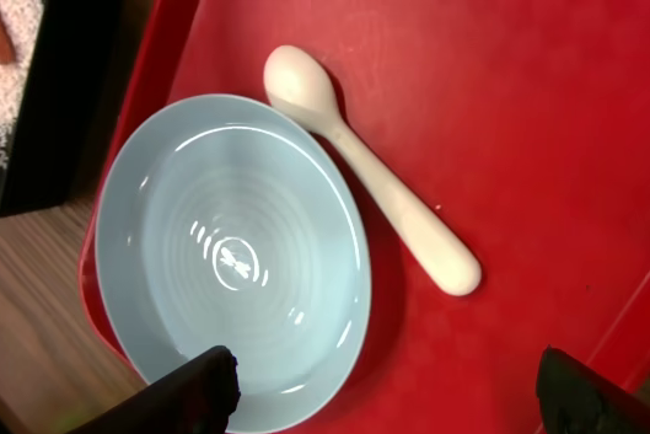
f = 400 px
Which way is the white spoon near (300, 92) from the fingertips, left or right, and how far in centimetres? No need to be exact. Answer in a sentence.
=> The side-to-side move that centers the gripper on the white spoon is 4 centimeters to the left.
Fingertip proximity: the red tray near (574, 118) or the light-blue plate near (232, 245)? Answer in a sentence.
=> In the comparison of the red tray and the light-blue plate, the gripper's nearest is the red tray.
in my own camera frame should I move up or down so I'm pointing straight at the white spoon
Answer in a sentence.
=> In the wrist camera frame, the gripper points at the white spoon by going up.
The white spoon: how far in front of the fingers, along the direction the hand points in centimetres? No need to be exact. Answer in a sentence.
=> In the gripper's forward direction, the gap from the tips to the white spoon measures 14 centimeters.
